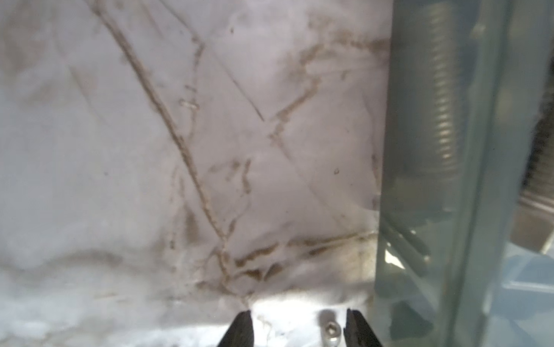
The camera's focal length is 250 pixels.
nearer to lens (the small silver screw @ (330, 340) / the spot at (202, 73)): the spot at (202, 73)
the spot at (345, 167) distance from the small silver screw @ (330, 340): 2.8 inches
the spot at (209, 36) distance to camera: 3.0 inches
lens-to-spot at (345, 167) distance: 3.4 inches
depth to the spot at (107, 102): 3.1 inches
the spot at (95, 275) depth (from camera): 3.7 inches
